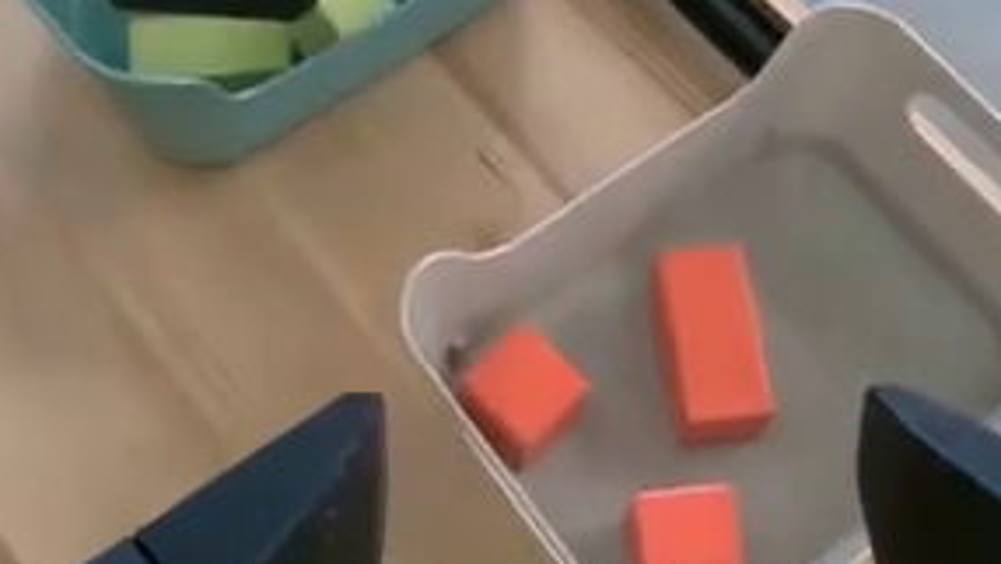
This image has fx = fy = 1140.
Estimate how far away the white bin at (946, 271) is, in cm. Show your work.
Real size ≈ 20.3 cm
Edge pixels: (524, 513), (993, 108)
Apparent size = sqrt((993 - 524)^2 + (513 - 108)^2) = 620 px
Depth = focal length * real size / apparent size = 1140 * 20.3 / 620 = 37.3 cm
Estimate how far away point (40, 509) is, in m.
0.373
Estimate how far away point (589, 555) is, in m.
0.377
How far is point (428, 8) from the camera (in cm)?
42.3
